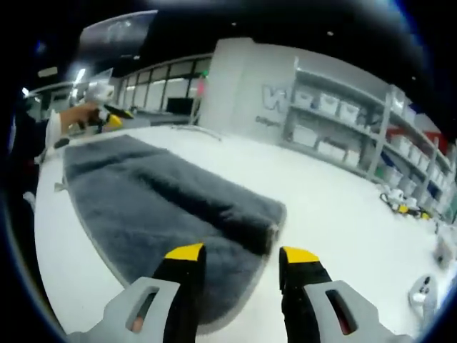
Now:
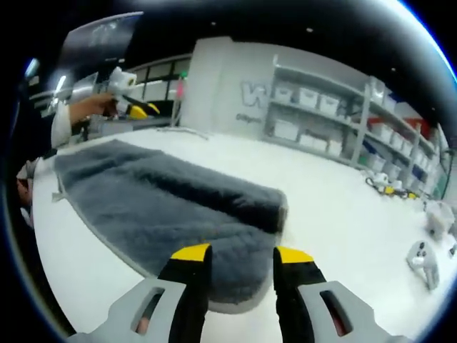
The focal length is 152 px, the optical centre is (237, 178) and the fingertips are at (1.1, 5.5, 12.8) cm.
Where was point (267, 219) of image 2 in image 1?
[254, 237]
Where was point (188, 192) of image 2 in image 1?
[178, 198]
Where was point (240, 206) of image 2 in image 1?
[227, 219]
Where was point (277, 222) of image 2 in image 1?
[265, 242]
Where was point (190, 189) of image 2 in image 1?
[179, 195]
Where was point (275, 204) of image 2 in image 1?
[265, 222]
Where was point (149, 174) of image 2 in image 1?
[145, 174]
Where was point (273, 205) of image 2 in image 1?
[263, 224]
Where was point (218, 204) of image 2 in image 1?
[205, 213]
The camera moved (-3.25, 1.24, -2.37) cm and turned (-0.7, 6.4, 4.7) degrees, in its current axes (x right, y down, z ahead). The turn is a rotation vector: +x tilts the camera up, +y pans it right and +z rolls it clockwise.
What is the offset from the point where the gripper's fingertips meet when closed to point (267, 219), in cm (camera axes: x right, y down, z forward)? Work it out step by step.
In image 1: (254, 237)
Lens distortion: small
Corrected for the turn = (254, 237) rotated by (0.7, -6.4, -4.7) degrees = (242, 234)
Shift in x = 242 - 267 = -25 px
Pixels from centre = 242 - 237 = 5 px
Depth = (focal length × move right - pixels from centre × move ahead) / shift = (152 × (-3.25) - 5 × (-2.37)) / (-25) = (-494 - (-11.85)) / (-25) = -482.15 / (-25) = 19.3 cm
Right of the camera ≈ 3.9 cm
Down from the camera ≈ 5.4 cm
Offset = (right, down, depth) - fingertips = (3.9, 5.4, 19.3) - (1.1, 5.5, 12.8) = (2.8, -0.1, 6.5) cm
If I closed now, would that point be between the fingertips? no
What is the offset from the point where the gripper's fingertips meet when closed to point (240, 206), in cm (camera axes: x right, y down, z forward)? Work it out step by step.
In image 1: (227, 219)
Lens distortion: small
Corrected for the turn = (227, 219) rotated by (0.7, -6.4, -4.7) degrees = (213, 219)
Shift in x = 213 - 240 = -27 px
Pixels from centre = 213 - 237 = -24 px
Depth = (focal length × move right - pixels from centre × move ahead) / shift = (152 × (-3.25) - (-24) × (-2.37)) / (-27) = (-494 - 56.88) / (-27) = -550.88 / (-27) = 20.4 cm
Right of the camera = (x - centre x) × depth / focal length = (240 - 237) × 20.4 / 152 = 0.4 cm
Down from the camera = (y - centre y) × depth / focal length = (206 - 178) × 20.4 / 152 = 3.8 cm
Offset = (right, down, depth) - fingertips = (0.4, 3.8, 20.4) - (1.1, 5.5, 12.8) = (-0.7, -1.7, 7.6) cm
If I closed now, would that point be between the fingertips? no
